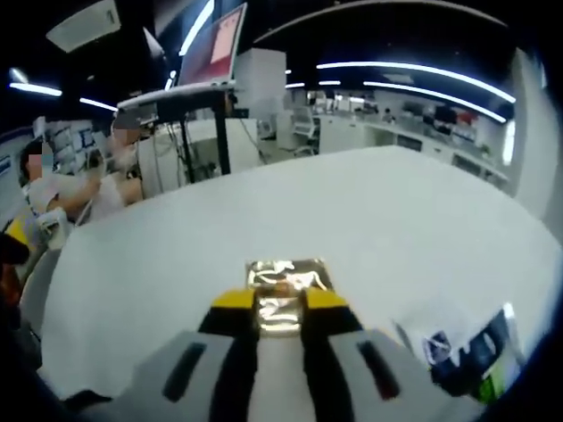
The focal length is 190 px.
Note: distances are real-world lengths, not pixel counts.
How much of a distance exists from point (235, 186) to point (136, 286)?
21.2cm

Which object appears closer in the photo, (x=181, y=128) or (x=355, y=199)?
(x=355, y=199)

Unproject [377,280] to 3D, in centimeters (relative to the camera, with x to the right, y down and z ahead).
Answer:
(8.2, 5.9, 13.6)

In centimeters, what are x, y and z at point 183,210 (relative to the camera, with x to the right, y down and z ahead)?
(-13.6, -0.1, 23.4)

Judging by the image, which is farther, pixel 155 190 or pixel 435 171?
pixel 155 190

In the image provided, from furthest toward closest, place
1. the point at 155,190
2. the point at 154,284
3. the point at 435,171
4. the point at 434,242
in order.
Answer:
1. the point at 155,190
2. the point at 435,171
3. the point at 434,242
4. the point at 154,284

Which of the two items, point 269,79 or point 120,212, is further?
point 269,79

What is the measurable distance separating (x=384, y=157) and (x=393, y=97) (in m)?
4.73

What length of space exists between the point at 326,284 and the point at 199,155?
175.4cm

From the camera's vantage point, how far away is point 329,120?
2497 millimetres

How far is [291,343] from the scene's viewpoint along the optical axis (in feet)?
0.32

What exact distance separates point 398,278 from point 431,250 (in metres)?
0.07

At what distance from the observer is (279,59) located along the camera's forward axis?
353.0cm

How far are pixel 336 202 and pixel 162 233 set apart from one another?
9.05 inches

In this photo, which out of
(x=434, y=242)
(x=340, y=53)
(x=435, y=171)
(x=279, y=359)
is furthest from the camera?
(x=340, y=53)

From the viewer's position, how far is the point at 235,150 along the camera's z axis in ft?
5.81

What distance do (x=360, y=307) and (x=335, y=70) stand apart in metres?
5.58

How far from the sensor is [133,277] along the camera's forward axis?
13.0cm

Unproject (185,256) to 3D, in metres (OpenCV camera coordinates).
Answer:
(-0.094, 0.045, 0.161)

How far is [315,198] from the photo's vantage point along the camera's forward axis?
260mm

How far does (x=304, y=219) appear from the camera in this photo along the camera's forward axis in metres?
0.21

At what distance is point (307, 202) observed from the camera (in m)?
0.25

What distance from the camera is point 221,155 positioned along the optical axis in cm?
59.5
